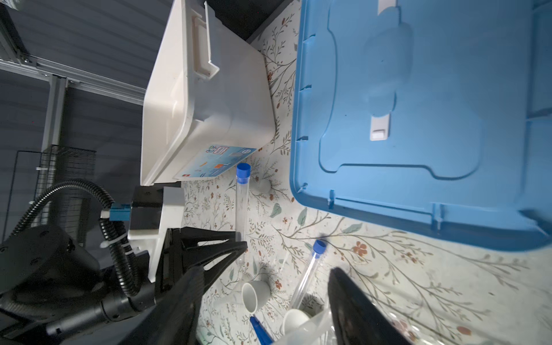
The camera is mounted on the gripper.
In the picture, would the blue lid @ (447, 66) be moved right or left to get to the white bin @ (208, 122)?
left
In the photo, compared with the white bin @ (208, 122), is the blue lid @ (447, 66) down or up?
up
